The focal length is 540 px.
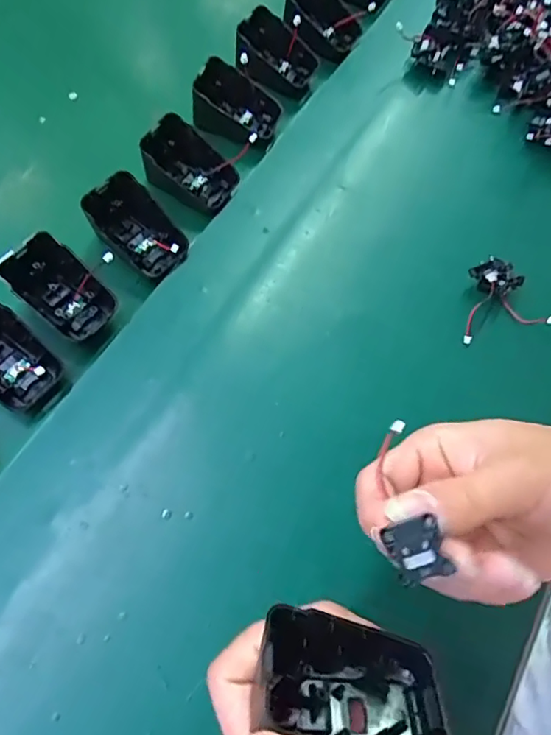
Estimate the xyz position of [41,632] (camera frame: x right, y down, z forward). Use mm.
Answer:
(-121, 137, 271)

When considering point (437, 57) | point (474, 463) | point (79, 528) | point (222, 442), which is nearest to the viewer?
point (474, 463)

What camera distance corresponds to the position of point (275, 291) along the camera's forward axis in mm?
373

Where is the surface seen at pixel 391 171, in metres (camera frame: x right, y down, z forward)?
(0.091, -0.154, 0.433)

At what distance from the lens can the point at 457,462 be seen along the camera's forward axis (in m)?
0.239

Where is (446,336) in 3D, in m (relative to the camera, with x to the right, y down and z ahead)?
(0.116, -0.021, 0.371)

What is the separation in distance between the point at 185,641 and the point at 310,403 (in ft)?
0.505

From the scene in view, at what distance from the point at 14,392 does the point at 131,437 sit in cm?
8.0

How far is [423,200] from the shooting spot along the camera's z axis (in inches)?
16.74

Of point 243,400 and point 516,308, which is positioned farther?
point 516,308

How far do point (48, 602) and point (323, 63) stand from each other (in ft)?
1.554

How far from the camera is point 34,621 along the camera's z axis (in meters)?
0.273

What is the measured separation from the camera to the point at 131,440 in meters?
0.320

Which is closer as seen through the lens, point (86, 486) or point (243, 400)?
point (86, 486)

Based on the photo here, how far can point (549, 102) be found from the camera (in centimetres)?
45.6

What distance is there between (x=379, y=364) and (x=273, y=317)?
7.7 centimetres

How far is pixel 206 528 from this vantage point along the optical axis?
0.304 metres

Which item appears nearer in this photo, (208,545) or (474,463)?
(474,463)

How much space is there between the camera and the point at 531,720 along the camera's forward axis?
345 millimetres

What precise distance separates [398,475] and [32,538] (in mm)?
200

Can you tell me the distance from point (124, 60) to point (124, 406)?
1.042m

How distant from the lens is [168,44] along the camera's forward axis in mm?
1084

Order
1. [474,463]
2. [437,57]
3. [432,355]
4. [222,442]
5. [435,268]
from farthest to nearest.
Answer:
[437,57] > [435,268] > [432,355] > [222,442] > [474,463]
